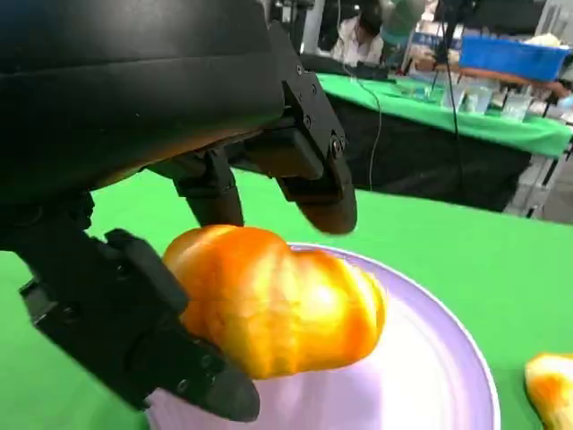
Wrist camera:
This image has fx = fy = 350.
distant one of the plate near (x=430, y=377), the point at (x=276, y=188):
the point at (x=276, y=188)
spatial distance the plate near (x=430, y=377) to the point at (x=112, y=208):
32.7 centimeters
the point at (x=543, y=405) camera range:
20.0 centimeters
